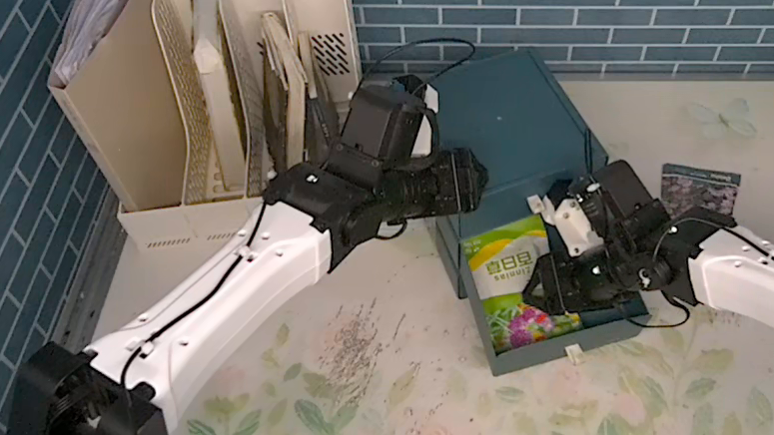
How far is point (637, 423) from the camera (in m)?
0.88
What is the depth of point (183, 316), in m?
0.48
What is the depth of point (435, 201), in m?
0.74
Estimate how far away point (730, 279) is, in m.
0.59
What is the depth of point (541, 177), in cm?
83.1
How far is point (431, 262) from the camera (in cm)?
101.7
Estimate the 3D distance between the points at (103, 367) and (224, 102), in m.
0.54
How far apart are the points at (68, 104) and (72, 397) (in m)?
0.44
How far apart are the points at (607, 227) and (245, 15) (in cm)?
62.3
